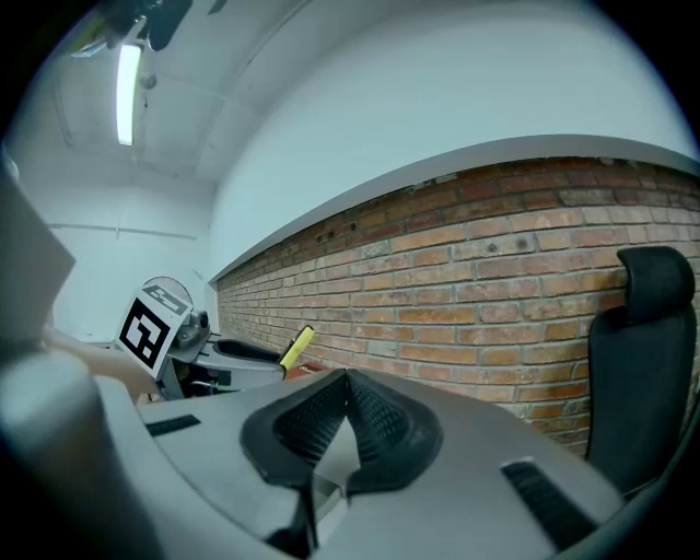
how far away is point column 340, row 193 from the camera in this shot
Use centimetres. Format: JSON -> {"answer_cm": 48.3}
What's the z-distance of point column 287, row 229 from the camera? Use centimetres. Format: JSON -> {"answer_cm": 70.7}
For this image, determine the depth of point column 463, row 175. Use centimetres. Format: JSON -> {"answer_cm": 38.7}
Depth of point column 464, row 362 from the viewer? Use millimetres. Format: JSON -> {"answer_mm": 380}
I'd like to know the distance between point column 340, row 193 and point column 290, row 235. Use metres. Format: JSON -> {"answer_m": 0.420}
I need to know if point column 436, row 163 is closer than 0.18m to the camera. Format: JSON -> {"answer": false}
